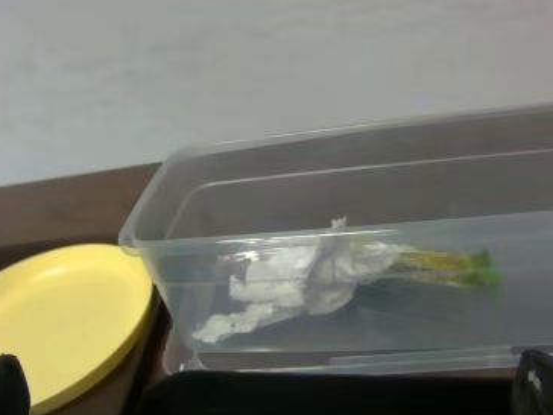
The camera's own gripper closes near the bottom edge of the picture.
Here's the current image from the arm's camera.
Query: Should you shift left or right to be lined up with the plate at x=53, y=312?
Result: left
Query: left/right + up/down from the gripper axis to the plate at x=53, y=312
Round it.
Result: left: 17 cm, down: 17 cm
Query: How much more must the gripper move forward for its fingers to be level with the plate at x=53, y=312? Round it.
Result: 26 cm
